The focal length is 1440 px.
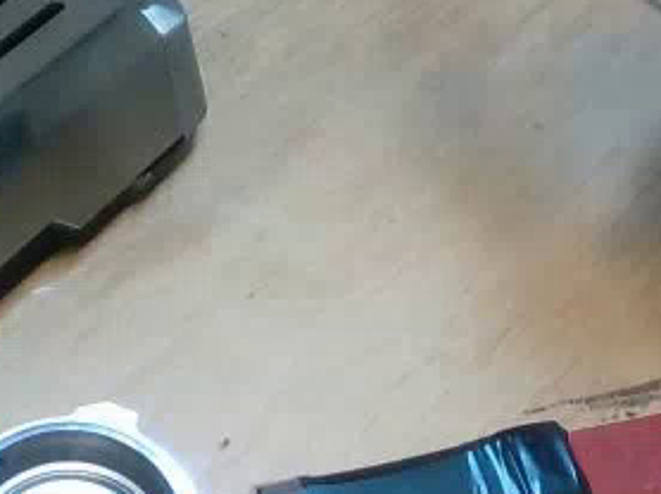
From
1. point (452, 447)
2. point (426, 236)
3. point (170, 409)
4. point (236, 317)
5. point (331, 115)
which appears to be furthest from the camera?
point (331, 115)

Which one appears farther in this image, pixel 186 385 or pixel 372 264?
pixel 372 264

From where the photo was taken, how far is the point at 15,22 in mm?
415

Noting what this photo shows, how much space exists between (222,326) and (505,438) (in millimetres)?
95

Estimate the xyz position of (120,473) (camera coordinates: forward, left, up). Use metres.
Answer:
(0.349, 0.052, -0.056)

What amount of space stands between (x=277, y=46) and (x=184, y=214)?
9.8 cm

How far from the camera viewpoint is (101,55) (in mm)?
412

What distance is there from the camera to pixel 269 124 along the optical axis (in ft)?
1.605

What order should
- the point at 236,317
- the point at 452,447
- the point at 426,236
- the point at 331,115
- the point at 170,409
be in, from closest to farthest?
1. the point at 452,447
2. the point at 170,409
3. the point at 236,317
4. the point at 426,236
5. the point at 331,115

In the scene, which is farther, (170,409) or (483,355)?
(483,355)

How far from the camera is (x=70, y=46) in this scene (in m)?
0.409

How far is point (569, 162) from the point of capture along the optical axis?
1.616 feet

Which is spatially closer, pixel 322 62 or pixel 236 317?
pixel 236 317

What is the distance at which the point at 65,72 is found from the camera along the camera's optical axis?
404mm

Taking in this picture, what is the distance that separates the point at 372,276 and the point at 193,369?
0.068 m

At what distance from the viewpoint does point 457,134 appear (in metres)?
0.497

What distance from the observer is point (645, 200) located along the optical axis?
0.482 metres

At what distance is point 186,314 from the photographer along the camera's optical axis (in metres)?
0.419

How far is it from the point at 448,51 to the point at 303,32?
5.3cm

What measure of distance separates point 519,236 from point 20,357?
163mm

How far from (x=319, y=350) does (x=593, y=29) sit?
20.3 centimetres

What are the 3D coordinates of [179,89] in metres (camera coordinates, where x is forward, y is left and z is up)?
(0.443, 0.046, 0.048)

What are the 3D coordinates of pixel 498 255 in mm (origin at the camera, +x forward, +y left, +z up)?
(454, -52, -3)
